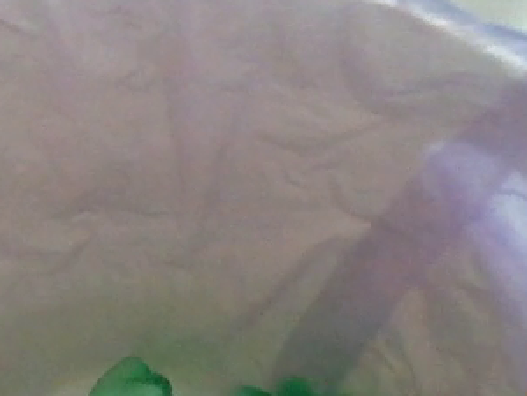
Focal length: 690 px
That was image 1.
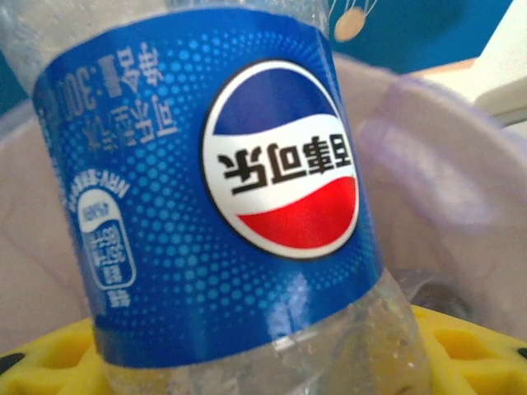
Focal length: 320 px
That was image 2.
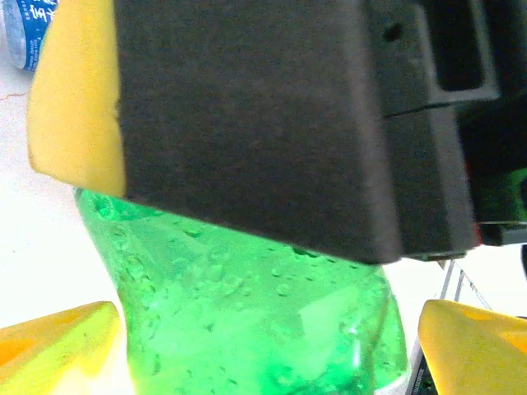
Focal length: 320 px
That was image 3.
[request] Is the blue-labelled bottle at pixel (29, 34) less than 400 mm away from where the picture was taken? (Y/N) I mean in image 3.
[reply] Y.
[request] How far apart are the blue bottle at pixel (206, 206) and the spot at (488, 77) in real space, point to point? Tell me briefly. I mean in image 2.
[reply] 608 mm
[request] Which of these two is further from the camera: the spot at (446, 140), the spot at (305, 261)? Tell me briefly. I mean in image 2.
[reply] The spot at (446, 140) is further.
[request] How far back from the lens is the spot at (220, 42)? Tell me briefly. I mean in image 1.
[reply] Maybe 178 mm.
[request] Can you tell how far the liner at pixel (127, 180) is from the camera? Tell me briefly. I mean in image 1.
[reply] About 231 mm from the camera.
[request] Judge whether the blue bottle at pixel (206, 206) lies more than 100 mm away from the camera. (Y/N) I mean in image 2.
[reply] N.
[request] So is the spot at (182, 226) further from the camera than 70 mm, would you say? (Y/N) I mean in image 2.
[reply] N.
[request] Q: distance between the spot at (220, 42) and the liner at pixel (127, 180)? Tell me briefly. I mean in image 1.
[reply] ~73 mm
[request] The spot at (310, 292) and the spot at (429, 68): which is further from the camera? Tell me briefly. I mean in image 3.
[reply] Farther: the spot at (310, 292)
